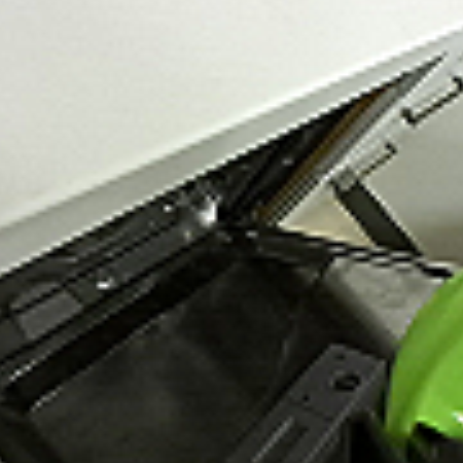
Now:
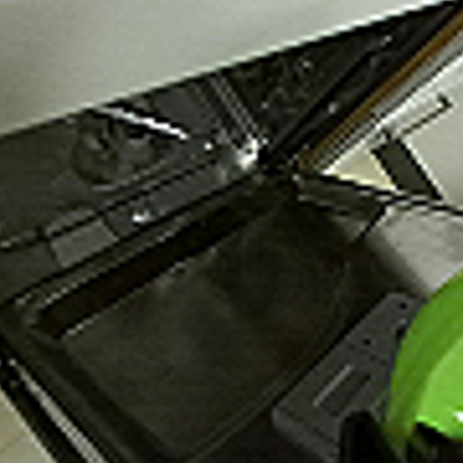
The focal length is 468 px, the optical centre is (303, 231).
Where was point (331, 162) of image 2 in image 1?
[286, 213]
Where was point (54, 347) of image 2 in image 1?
[19, 422]
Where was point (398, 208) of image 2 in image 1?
[345, 257]
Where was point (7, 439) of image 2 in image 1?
out of view
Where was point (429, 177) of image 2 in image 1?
[391, 217]
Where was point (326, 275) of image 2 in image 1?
[277, 328]
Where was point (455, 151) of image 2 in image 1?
[409, 190]
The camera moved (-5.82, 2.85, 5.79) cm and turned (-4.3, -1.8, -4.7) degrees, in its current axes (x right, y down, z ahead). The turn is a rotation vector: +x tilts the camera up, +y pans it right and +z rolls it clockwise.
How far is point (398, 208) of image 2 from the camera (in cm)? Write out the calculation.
Match in image 1: (345, 257)
Lens distortion: small
Without the rotation = (345, 257) rotated by (4.3, 1.8, 4.7) degrees = (359, 226)
Shift in x = 359 − 398 = -39 px
Pixels from centre = 359 − 303 = 56 px
Depth = (focal length × move right − pixels from centre × move ahead) ÷ shift = (468 × (-5.82) − 56 × 5.79) ÷ (-39) = (-2723.76 − 324.24) ÷ (-39) = -3048 ÷ (-39) = 78.2 cm
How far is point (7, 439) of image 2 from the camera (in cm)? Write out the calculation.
Match in image 1: out of view, so can't triangulate
Estimated depth ≈ 77.6 cm
